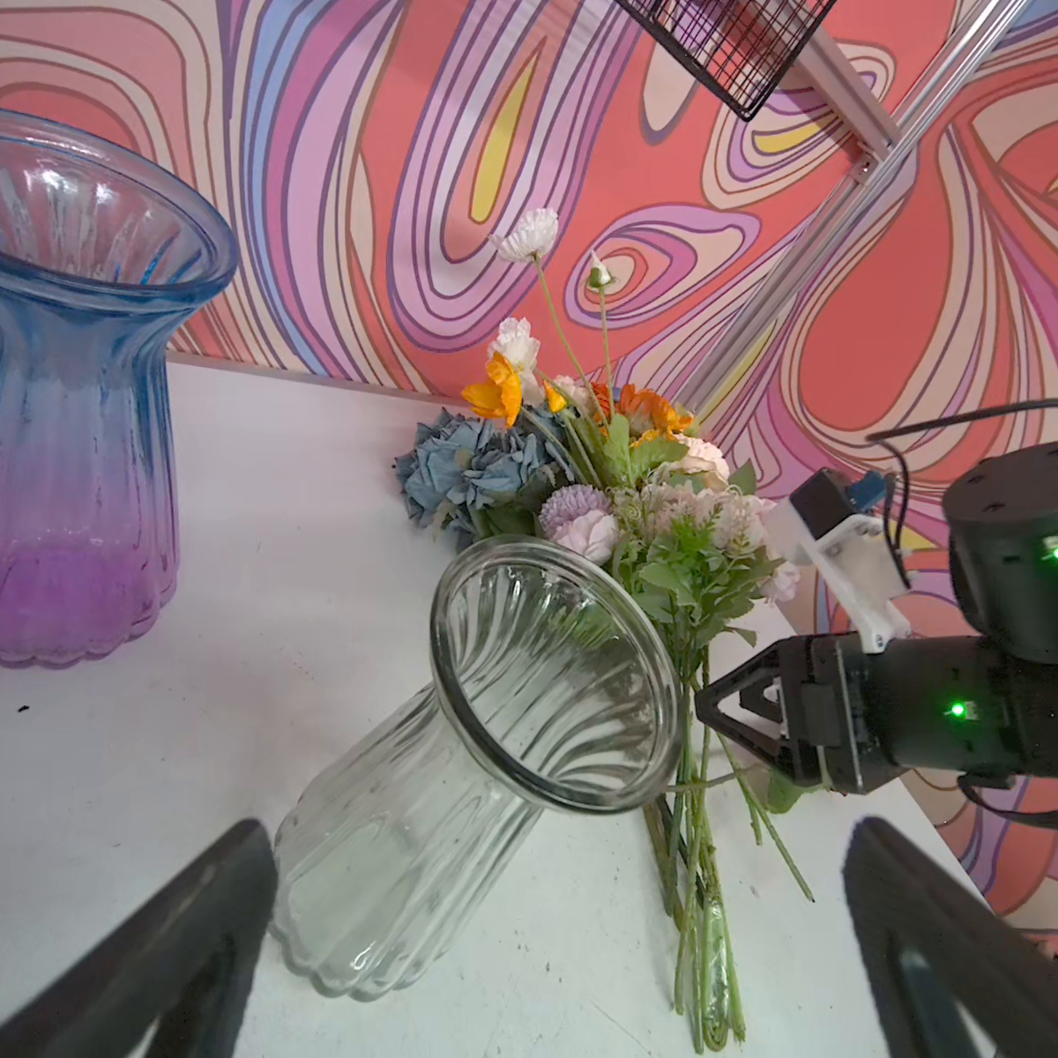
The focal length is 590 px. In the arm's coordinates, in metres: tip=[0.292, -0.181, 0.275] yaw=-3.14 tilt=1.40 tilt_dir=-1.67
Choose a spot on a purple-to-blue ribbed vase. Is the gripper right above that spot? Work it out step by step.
Purple-to-blue ribbed vase: at (80, 248)
Spot straight below the gripper: below the image
Offset right in the image ≈ -0.180 m
Offset up in the image ≈ 0.213 m
Image right, in the arm's axes = (cos(yaw), sin(yaw)) = (cos(-3.14), sin(-3.14)) = (-1.000, -0.002)
Image up, in the arm's axes = (-sin(yaw), cos(yaw)) = (0.002, -1.000)
Move = offset right × image right + offset up × image up = -0.180 × (-1.000, -0.002) + 0.213 × (0.002, -1.000) = (0.180, -0.213) m
Target = tip + move = (0.292, -0.181) + (0.180, -0.213) = (0.472, -0.394) m
Distance to move = √(0.180² + (-0.213)²) = 0.279 m
Lined up (within 0.02 m)? 0.279 ≥ 0.02, so no
